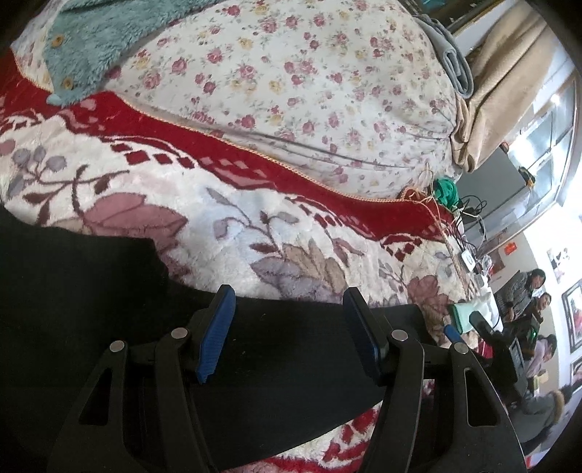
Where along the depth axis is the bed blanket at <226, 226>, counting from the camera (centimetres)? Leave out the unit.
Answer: 21.7
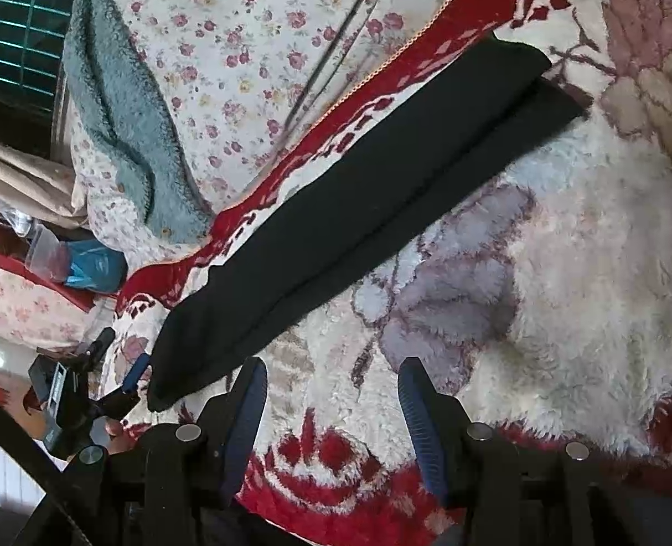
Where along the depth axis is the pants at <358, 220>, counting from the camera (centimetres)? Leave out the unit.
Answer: 22.8
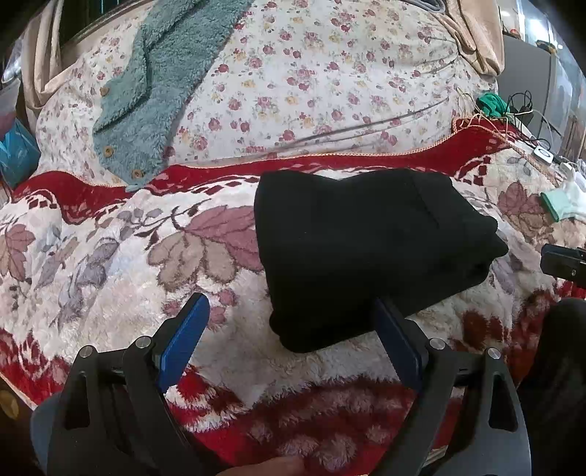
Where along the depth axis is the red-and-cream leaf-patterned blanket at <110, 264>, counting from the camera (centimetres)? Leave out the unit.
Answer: 19.8
